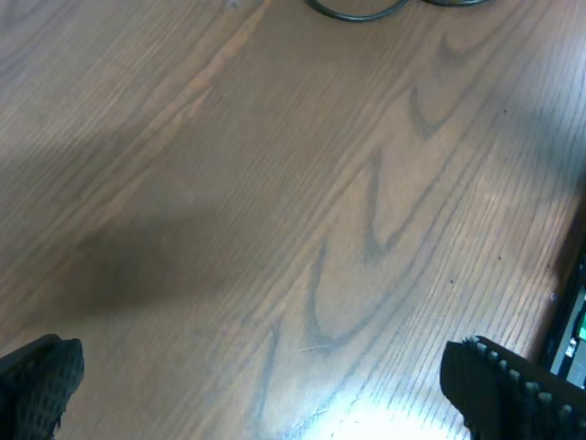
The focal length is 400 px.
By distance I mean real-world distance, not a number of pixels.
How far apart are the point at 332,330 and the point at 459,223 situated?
6.30 inches

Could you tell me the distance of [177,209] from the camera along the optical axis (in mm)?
374

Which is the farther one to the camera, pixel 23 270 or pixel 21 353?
pixel 23 270

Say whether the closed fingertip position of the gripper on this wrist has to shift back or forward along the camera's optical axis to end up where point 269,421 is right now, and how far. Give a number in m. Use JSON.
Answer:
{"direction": "forward", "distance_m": 0.230}

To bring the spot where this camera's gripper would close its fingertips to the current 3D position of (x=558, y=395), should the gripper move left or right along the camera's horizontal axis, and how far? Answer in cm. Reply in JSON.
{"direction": "right", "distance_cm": 5.3}

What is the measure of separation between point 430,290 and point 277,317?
0.140 meters

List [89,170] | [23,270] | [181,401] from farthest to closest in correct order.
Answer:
[89,170] > [23,270] > [181,401]

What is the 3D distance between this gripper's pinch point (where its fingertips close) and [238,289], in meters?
0.266

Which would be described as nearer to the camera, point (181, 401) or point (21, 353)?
point (21, 353)

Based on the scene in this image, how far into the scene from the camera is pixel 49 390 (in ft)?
0.264

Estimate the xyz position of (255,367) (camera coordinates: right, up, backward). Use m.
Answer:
(-0.033, -0.126, -0.337)

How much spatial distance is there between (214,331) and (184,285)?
4.9cm

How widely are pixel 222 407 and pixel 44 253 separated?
0.216 metres

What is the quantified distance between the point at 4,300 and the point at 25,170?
0.128 metres

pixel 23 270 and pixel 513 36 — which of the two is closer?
pixel 23 270

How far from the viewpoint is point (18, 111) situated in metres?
0.395

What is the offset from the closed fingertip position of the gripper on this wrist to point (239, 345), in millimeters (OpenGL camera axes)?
(-39, -75, -246)

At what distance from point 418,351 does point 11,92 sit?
48.4cm

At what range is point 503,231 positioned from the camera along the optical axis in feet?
1.278

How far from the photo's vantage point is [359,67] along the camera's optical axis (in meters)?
0.436

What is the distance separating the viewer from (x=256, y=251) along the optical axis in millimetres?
367

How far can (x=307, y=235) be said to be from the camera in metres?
0.375

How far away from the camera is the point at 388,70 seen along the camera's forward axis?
0.437m

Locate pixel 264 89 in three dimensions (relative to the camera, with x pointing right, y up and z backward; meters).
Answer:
(-0.031, 0.138, -0.420)

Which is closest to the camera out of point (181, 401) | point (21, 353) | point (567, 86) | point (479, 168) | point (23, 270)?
point (21, 353)

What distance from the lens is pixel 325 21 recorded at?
45.3 centimetres

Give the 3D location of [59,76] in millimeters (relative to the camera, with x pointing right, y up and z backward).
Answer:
(-255, 156, -411)
